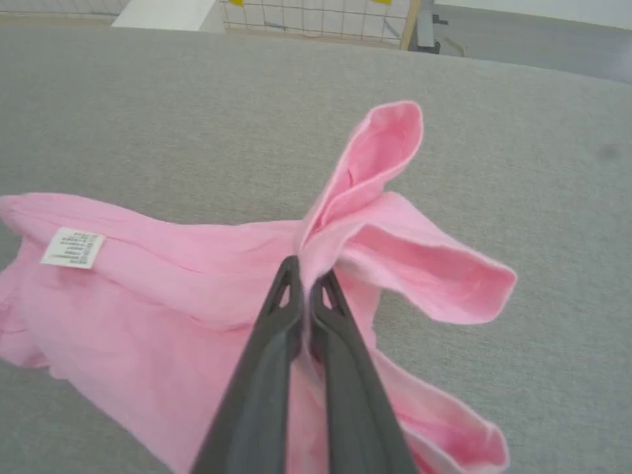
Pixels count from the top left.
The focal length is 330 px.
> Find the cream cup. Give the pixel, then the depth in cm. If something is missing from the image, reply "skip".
skip
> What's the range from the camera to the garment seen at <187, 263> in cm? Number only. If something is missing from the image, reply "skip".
19
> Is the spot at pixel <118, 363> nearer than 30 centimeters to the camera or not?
yep
